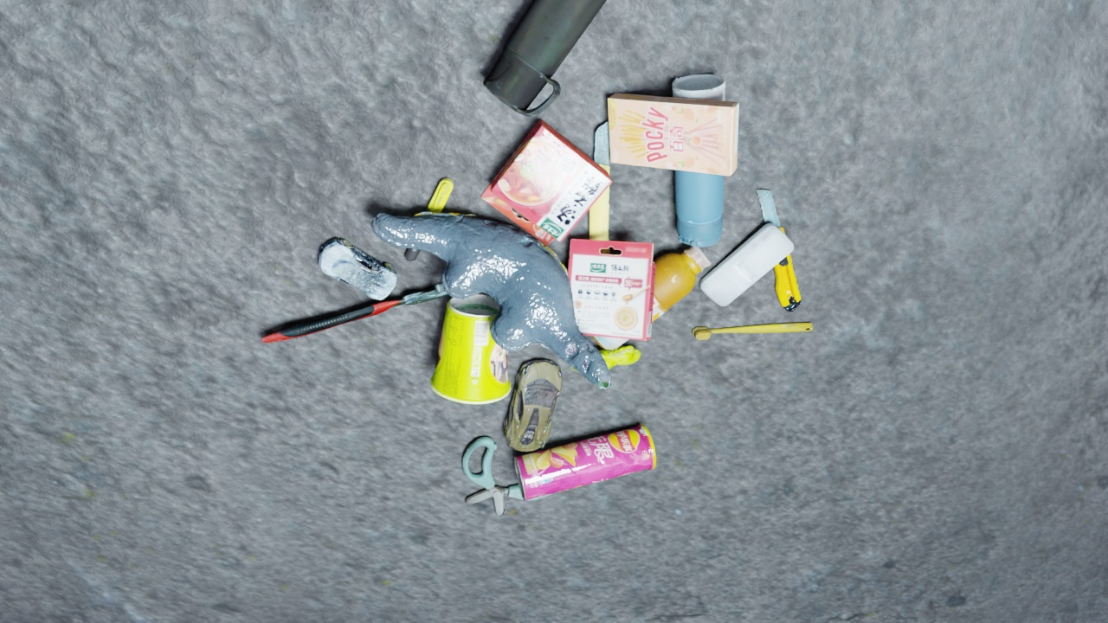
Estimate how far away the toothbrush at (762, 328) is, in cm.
119.3
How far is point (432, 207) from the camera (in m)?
1.001
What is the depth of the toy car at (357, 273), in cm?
101.9
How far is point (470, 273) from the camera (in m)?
0.958
